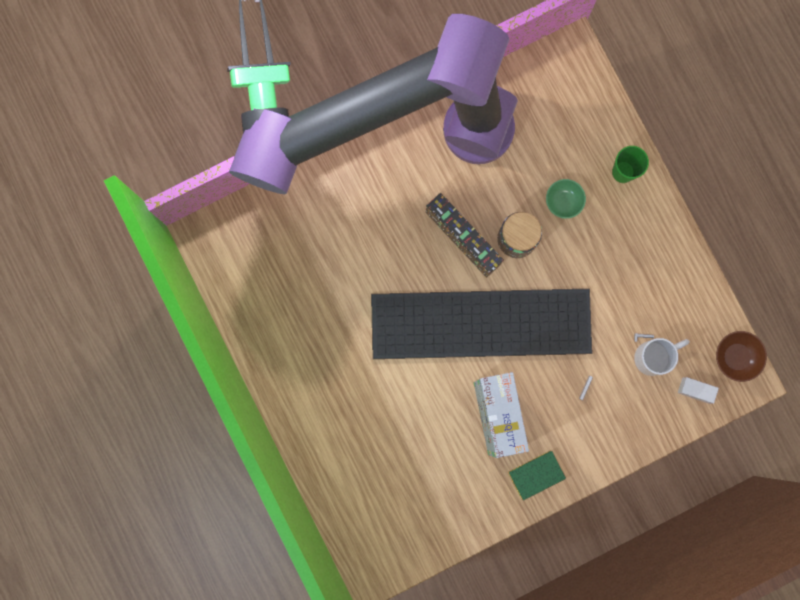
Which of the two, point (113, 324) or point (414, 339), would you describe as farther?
point (113, 324)

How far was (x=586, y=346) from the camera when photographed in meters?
2.658

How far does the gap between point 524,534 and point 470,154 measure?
3.572 feet

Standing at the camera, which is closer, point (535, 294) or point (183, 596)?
point (535, 294)

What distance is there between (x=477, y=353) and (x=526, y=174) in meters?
0.374

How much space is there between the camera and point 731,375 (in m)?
2.651

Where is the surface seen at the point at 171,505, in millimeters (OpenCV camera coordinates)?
(-562, 506, 3320)

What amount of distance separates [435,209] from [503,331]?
0.278 m

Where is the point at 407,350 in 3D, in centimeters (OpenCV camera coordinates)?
(1.5, 9.9, 265.7)

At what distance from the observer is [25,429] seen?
333.7cm

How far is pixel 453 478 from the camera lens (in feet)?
8.697

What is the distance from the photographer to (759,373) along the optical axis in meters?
2.638

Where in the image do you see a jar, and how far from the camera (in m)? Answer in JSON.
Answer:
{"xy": [519, 235], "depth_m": 2.580}

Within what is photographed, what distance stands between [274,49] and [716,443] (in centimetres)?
148.4

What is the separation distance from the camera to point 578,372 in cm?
267.0

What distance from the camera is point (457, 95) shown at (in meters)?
2.265

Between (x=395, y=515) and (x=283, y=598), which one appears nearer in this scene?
(x=395, y=515)

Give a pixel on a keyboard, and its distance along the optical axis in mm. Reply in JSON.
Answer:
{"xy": [481, 323], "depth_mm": 2665}

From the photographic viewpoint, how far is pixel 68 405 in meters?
3.342
